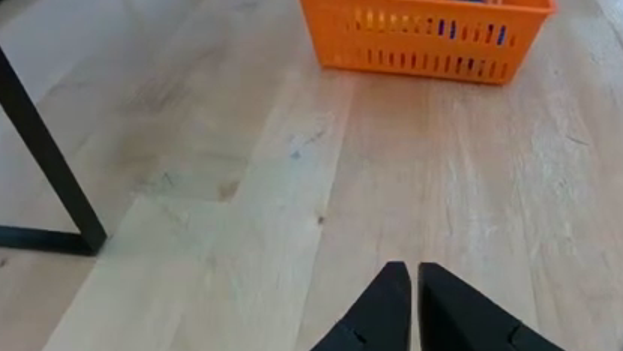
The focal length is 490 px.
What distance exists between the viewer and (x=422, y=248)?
0.221m

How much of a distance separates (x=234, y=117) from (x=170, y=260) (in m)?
0.109

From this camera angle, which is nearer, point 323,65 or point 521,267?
point 521,267

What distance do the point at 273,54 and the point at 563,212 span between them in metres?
0.225

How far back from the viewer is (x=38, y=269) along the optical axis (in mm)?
228

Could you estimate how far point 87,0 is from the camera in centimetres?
43.8

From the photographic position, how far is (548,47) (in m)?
0.352

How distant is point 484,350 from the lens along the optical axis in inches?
2.49

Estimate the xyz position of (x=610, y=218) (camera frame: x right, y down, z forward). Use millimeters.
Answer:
(149, 21, 226)

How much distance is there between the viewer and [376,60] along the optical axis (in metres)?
0.320

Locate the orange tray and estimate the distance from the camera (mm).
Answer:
[424,6], 281 mm

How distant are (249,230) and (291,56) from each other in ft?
0.542

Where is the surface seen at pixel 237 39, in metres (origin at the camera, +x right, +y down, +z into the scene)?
(-0.054, -0.102, 0.377)

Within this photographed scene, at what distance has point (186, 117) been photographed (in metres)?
0.307

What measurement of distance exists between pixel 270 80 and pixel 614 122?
222 millimetres

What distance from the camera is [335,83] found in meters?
0.327

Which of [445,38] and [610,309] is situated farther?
[445,38]

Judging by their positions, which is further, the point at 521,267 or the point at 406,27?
the point at 406,27
